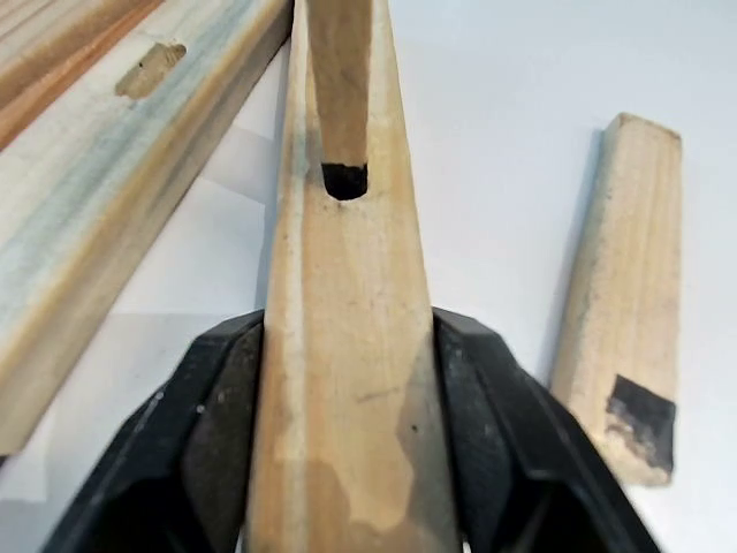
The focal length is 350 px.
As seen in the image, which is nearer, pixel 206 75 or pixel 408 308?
pixel 408 308

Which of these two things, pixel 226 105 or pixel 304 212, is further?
pixel 226 105

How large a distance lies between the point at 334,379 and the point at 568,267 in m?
0.09

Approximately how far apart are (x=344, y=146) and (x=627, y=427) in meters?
0.10

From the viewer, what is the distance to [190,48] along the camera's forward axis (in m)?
0.13

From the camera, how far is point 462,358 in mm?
73

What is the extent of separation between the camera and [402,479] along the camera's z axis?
7.3 centimetres

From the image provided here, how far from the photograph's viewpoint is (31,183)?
0.10 m

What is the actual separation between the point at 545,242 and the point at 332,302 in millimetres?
81

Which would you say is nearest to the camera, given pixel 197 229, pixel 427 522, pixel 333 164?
pixel 427 522

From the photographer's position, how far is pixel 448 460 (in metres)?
0.07

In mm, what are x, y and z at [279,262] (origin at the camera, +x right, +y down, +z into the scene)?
(-22, -9, 94)

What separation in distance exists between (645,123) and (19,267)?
21.6cm

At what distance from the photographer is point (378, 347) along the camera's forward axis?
0.09 metres

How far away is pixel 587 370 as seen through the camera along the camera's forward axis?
0.300 feet

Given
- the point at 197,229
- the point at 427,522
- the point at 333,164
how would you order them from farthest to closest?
the point at 197,229 → the point at 333,164 → the point at 427,522

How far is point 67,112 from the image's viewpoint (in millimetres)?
112

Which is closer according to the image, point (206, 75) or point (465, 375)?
point (465, 375)

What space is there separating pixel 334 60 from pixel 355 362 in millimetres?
63

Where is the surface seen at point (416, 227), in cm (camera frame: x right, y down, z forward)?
(1.6, -1.9, 9.7)

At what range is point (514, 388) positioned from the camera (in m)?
0.06

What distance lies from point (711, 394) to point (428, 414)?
9.1 centimetres

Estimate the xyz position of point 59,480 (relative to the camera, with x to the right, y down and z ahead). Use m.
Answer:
(-0.072, 0.044, 0.083)
